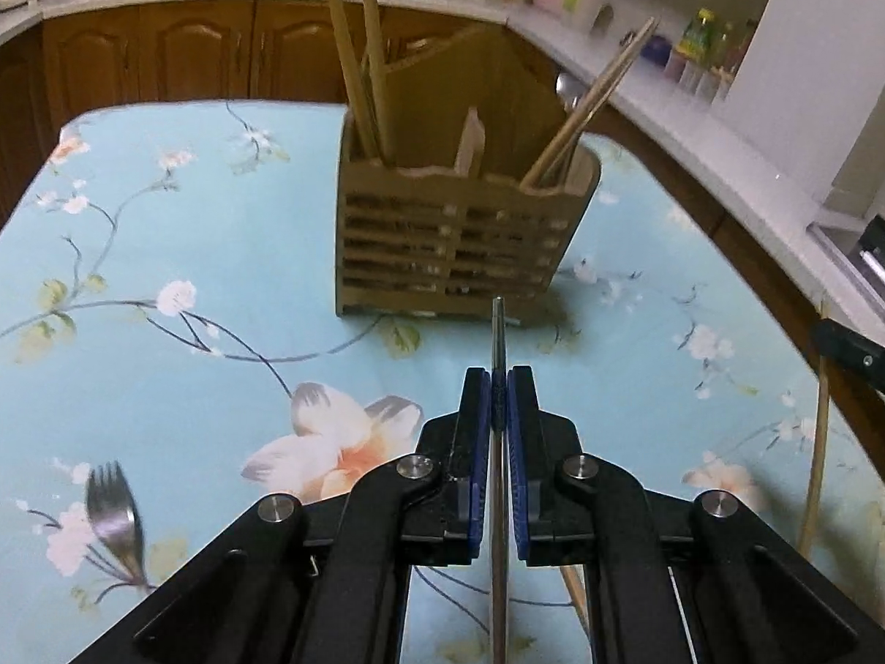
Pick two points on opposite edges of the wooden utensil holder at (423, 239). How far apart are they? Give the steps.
Actual span ≈ 14.1 cm
Opposite edges: (336, 214), (568, 244)
Apparent span = √((568 − 336)² + (244 − 214)²) = 234 px
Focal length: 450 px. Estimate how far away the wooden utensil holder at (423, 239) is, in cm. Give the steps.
Depth = focal length × actual span ÷ apparent span = 450 × 14.1 ÷ 234 = 27.1 cm
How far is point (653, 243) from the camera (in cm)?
47.0
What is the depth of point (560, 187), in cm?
25.6
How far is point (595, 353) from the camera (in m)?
0.325
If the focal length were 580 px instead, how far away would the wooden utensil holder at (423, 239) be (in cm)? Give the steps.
Depth = focal length × actual span ÷ apparent span = 580 × 14.1 ÷ 234 = 34.9 cm
